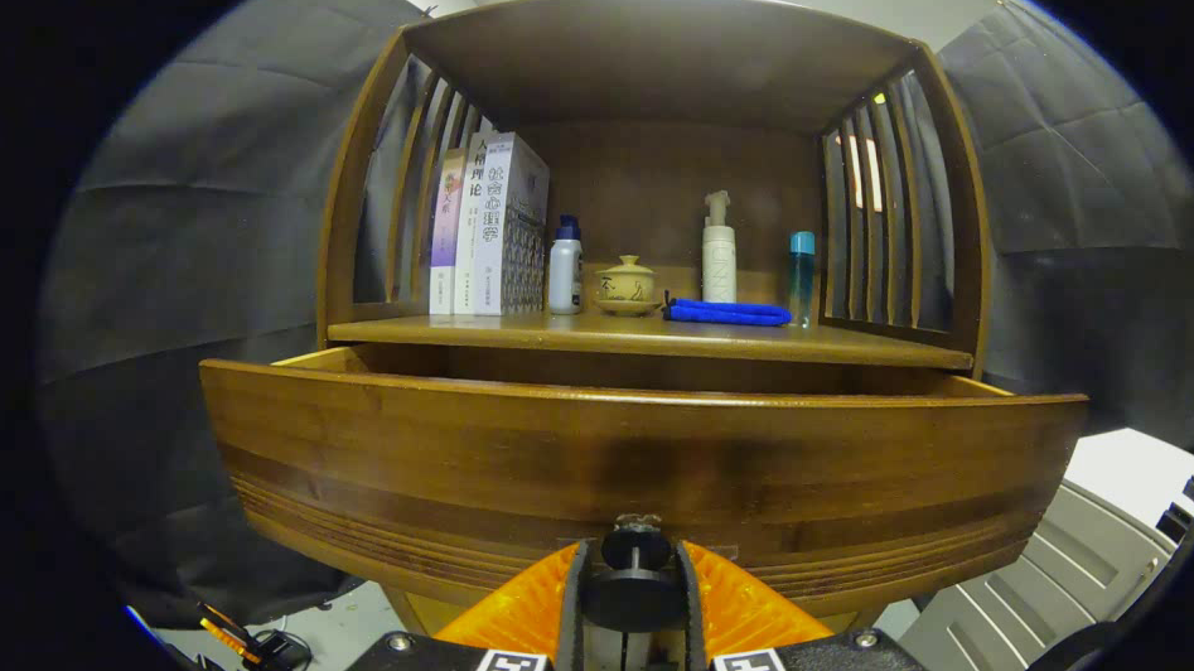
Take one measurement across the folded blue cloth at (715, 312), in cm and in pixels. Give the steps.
Real size ≈ 14.1 cm
Endpoints: (666, 309), (792, 317)
Size in pixels = sqrt((792 - 666)^2 + (317 - 309)^2) = 126 px
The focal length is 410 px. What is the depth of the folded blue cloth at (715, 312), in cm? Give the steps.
Distance = focal length * real size / size in pixels = 410 * 14.1 / 126 = 45.9 cm
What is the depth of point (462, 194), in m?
0.412
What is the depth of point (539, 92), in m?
0.434
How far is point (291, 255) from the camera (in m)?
0.639
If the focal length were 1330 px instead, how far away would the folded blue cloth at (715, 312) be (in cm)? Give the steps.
Distance = focal length * real size / size in pixels = 1330 * 14.1 / 126 = 148.8 cm
